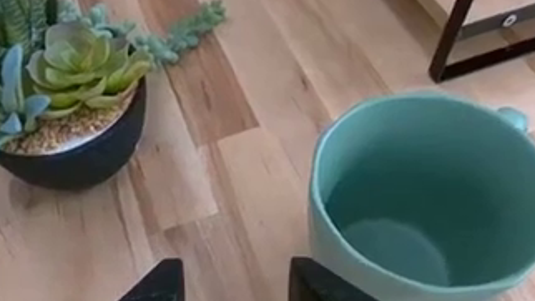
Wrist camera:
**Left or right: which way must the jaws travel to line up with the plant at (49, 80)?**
Left!

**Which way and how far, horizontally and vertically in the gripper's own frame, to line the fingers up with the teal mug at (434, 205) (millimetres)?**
Aligning the claw with the teal mug at (434, 205) in the gripper's own frame takes 107 millimetres right and 43 millimetres down.

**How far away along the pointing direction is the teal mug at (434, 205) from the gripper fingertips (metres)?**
That'd be 0.146 metres.

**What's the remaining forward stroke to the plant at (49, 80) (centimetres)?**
Looks like 17.8 centimetres.

